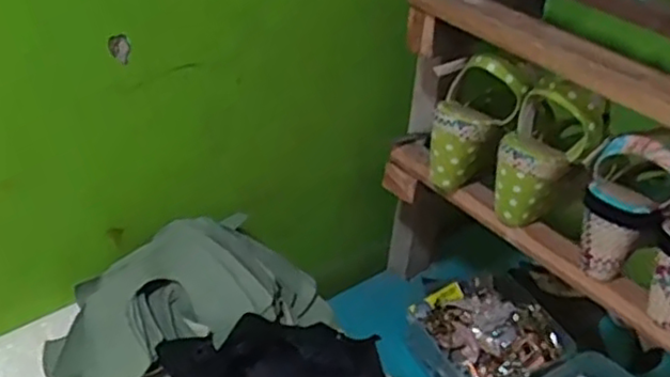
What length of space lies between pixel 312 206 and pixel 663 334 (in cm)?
45.8

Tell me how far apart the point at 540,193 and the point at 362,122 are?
0.951ft

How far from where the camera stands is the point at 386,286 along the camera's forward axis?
102.4cm

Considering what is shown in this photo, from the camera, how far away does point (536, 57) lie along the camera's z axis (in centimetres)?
64.7

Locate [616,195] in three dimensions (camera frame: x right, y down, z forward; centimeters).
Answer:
(24.2, 0.6, 62.3)

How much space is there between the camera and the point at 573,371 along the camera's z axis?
2.778 ft

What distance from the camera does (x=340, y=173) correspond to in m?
0.94

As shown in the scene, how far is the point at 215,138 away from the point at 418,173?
229 mm

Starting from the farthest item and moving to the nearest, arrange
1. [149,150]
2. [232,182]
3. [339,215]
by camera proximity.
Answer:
[339,215]
[232,182]
[149,150]

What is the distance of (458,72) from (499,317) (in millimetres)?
303

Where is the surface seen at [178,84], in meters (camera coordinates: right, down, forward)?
(-0.155, -0.103, 0.713)

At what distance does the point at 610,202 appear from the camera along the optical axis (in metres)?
0.62

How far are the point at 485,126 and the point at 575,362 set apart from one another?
1.062 feet

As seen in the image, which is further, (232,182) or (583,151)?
(232,182)

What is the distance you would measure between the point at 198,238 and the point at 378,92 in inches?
12.50

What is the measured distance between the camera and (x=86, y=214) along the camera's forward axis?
0.73 metres

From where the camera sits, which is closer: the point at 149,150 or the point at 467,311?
the point at 149,150

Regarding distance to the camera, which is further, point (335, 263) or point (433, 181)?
point (335, 263)

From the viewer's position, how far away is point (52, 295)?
743 millimetres

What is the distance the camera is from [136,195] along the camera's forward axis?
0.75 meters

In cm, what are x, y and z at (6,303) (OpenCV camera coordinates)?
(-32.5, 11.4, 70.8)

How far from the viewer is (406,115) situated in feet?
3.02

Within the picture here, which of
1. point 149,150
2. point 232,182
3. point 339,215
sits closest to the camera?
point 149,150
